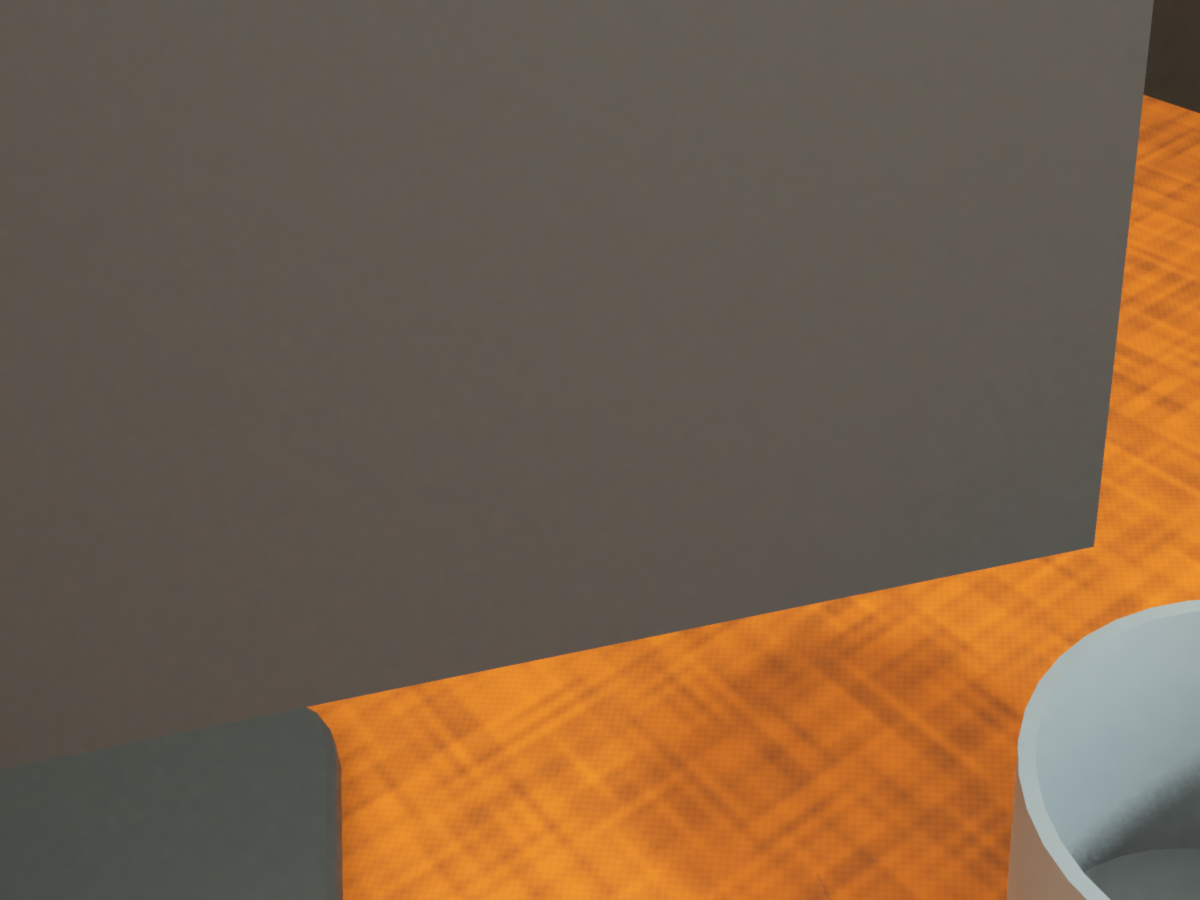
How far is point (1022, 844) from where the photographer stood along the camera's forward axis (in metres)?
0.252

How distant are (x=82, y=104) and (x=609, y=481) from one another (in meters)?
0.103

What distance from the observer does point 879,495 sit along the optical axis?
0.848 feet

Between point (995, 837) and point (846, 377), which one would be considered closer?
point (846, 377)

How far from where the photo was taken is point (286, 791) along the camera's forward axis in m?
0.358

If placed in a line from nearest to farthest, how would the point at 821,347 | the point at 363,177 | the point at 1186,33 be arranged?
the point at 363,177 < the point at 821,347 < the point at 1186,33

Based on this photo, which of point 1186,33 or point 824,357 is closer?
point 824,357

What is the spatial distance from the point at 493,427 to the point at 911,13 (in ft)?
0.297

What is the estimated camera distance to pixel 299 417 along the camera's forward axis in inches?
9.04

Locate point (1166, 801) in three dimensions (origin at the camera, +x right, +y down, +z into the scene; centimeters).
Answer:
(12.2, 7.5, 31.0)

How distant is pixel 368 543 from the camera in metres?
0.247

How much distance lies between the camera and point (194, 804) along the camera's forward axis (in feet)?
1.176

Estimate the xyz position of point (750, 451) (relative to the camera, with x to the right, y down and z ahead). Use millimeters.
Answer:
(26, 0, 248)

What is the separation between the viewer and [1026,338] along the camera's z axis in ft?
0.795

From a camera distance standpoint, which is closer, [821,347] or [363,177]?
[363,177]

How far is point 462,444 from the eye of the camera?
0.780ft

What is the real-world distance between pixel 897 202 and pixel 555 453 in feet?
0.225

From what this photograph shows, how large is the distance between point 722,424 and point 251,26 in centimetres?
9.9

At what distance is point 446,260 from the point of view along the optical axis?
0.712 ft

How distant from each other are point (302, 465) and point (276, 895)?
0.143 metres

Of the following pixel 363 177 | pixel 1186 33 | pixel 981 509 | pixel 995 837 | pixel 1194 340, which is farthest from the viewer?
pixel 1186 33

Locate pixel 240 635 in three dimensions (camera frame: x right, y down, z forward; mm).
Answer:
(-64, 33, 255)

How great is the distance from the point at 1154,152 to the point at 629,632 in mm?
397
